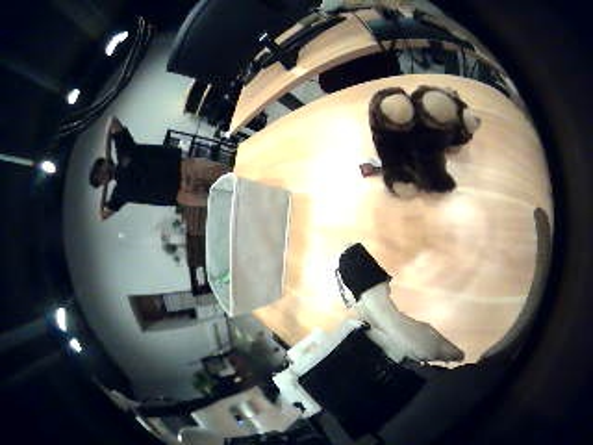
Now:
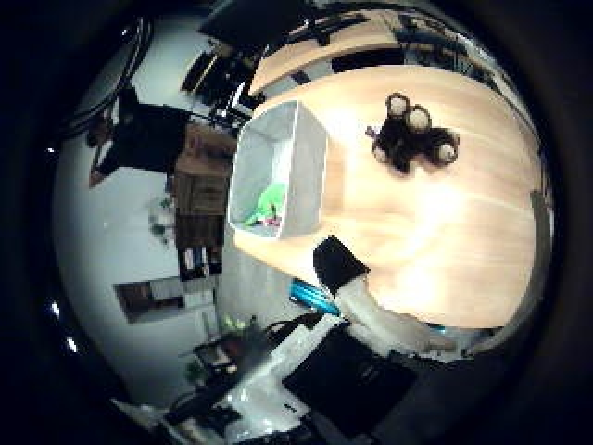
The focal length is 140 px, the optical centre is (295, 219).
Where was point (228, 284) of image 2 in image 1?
hidden
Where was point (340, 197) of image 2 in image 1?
[300, 272]
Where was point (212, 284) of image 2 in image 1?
hidden
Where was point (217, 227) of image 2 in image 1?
hidden
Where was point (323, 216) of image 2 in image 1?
[286, 285]
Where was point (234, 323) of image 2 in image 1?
[244, 337]
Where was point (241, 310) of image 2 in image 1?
[250, 325]
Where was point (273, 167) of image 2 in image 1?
hidden
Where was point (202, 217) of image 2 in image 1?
hidden
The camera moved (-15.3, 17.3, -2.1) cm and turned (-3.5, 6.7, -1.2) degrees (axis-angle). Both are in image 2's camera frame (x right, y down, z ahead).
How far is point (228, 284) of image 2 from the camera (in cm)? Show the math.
In image 1: hidden, so can't triangulate
Depth by eye ≈ 234.9 cm
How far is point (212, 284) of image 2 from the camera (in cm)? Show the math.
In image 1: hidden, so can't triangulate
Depth by eye ≈ 254.0 cm
